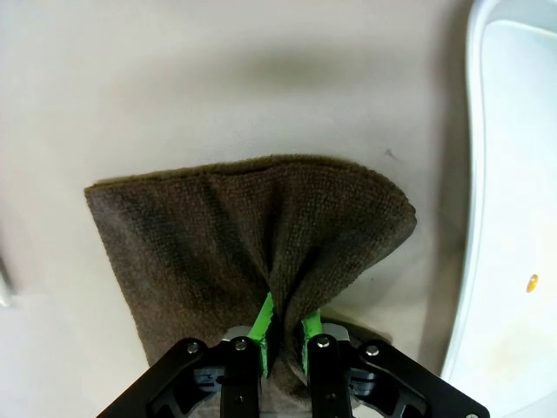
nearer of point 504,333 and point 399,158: point 399,158
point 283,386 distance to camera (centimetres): 15.0
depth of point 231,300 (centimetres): 14.8
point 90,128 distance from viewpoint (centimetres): 13.0
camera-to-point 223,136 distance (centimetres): 13.2
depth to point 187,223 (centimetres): 13.8
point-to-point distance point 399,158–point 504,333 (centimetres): 14.5
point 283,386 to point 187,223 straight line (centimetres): 9.7
